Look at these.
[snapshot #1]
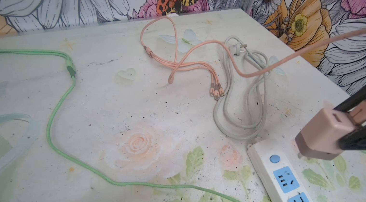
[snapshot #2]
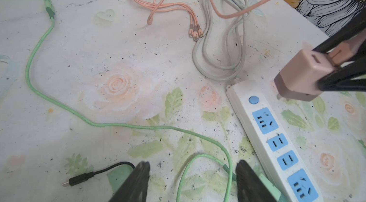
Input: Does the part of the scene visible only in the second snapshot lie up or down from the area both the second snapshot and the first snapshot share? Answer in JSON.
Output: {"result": "down"}
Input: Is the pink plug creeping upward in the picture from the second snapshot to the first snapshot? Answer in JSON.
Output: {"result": "no"}
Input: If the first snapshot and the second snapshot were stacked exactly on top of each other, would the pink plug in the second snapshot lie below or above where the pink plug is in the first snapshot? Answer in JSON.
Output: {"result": "above"}
